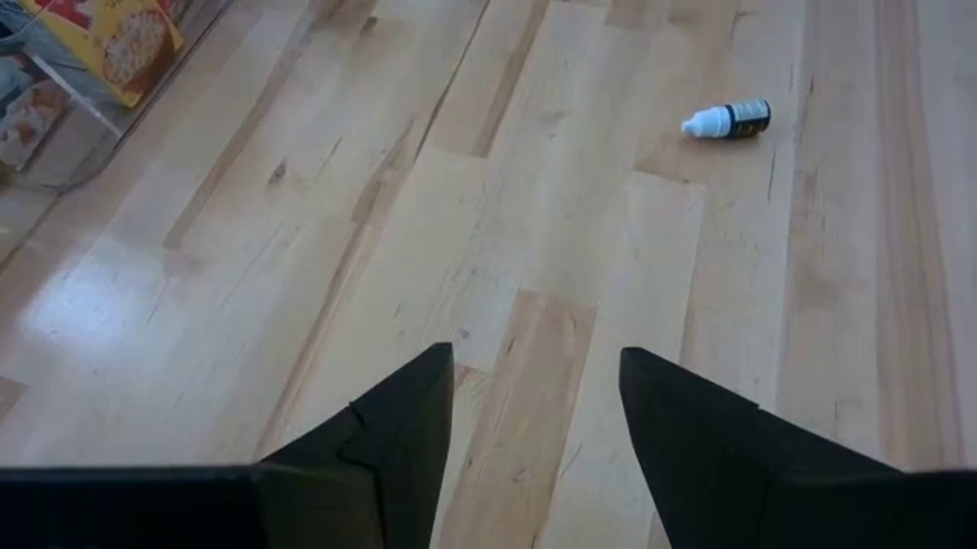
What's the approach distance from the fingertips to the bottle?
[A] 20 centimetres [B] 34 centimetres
A

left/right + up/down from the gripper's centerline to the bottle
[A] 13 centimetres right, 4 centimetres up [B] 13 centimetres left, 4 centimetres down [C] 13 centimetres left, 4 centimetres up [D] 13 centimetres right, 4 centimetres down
A

